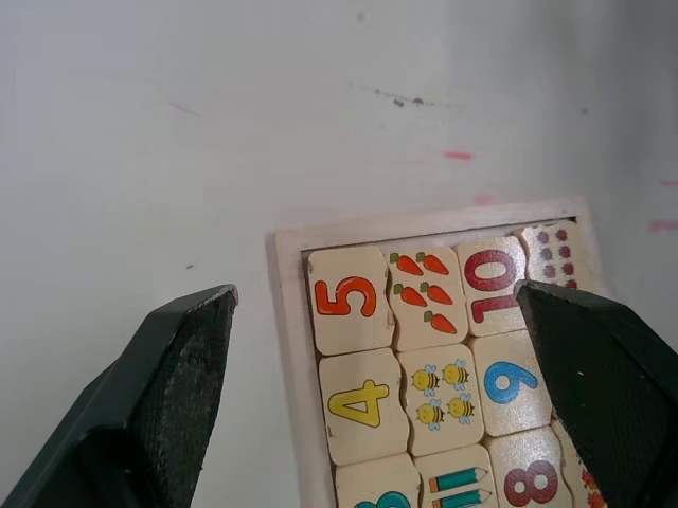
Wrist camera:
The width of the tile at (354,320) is 0.026m.
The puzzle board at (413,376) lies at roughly 0.146m from the camera.
